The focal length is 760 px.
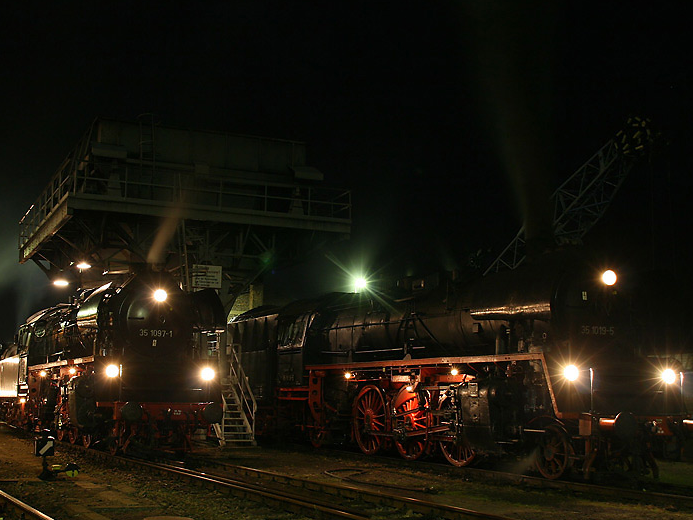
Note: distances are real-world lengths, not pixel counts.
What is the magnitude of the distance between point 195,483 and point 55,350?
906 cm

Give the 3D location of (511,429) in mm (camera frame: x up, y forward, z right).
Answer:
(-2683, 12043, 2605)

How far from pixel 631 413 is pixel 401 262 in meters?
22.4

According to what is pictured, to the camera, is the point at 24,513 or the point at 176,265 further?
the point at 176,265

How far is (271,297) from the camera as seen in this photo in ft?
91.3

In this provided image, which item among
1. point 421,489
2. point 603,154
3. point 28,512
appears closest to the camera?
point 28,512

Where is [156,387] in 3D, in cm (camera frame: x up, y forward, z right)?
(-248, 1451, -370)

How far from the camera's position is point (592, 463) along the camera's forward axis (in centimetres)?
1116

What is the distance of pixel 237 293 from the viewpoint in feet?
80.6

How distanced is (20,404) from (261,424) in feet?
28.1

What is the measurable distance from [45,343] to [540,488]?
46.7 feet

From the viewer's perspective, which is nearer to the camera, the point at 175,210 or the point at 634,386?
the point at 634,386

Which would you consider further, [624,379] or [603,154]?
[603,154]

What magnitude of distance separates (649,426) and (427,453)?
4318 mm

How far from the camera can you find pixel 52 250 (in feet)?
91.6

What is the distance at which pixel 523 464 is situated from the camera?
41.1 ft

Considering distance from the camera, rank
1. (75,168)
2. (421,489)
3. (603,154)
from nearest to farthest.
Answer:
(421,489) < (75,168) < (603,154)

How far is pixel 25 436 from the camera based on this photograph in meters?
20.7

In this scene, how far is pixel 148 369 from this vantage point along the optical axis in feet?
47.9

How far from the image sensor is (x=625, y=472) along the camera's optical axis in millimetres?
11871

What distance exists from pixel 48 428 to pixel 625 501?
1370 centimetres

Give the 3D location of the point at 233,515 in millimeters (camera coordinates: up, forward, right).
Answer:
(-3011, 8807, -1332)

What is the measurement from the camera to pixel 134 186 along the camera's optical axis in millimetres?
23084
